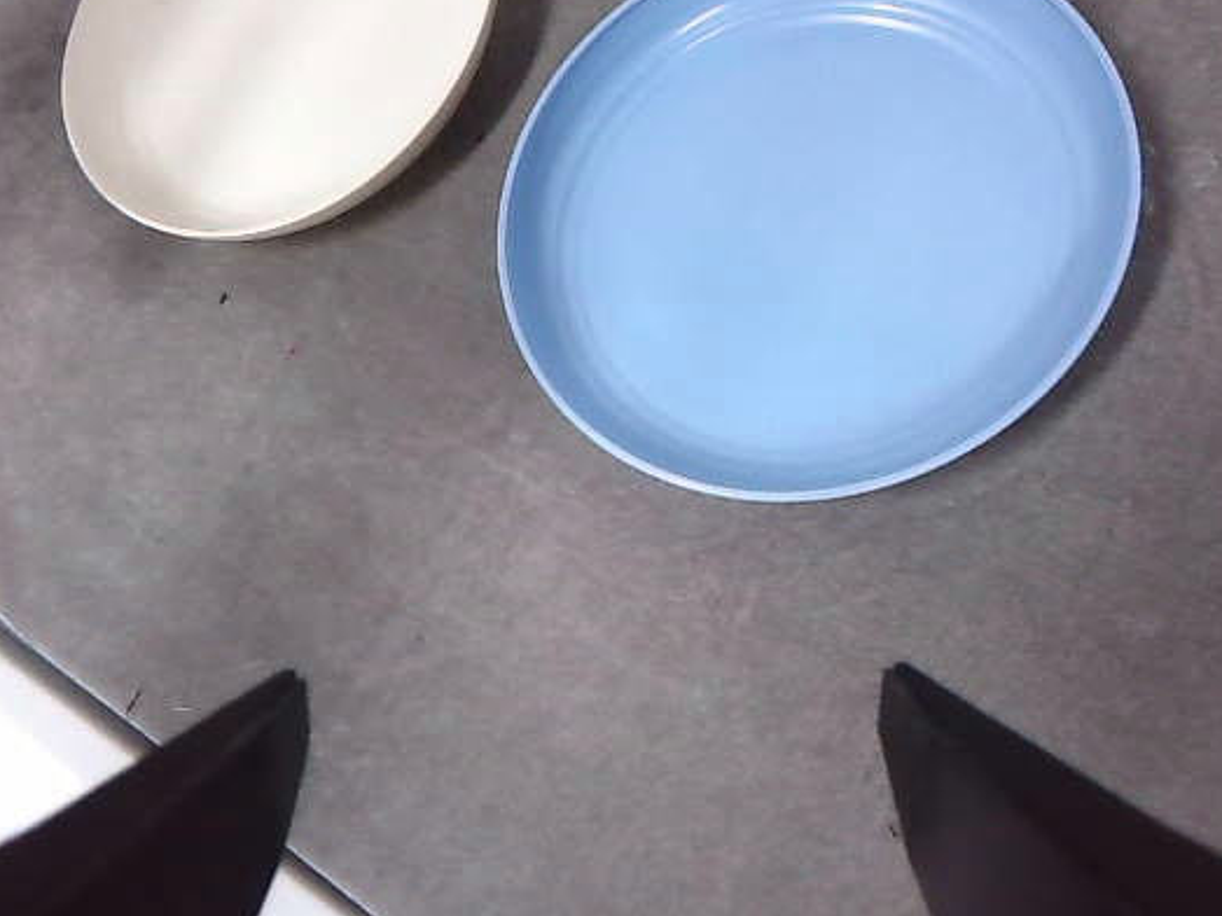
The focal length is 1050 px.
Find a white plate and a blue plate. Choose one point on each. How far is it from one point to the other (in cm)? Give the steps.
White plate: at (272, 45), depth ≈ 44.2 cm
Blue plate: at (821, 195), depth ≈ 35.1 cm
Offset across the image ≈ 22.6 cm
Depth offset = 44.2 − 35.1 = 9.1 cm
Total distance = √(offset across the image² + depth offset²) = √(22.6² + 9.1²) = 24.4 cm
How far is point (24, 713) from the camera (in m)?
0.394
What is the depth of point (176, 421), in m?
0.414
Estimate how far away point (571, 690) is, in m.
0.338
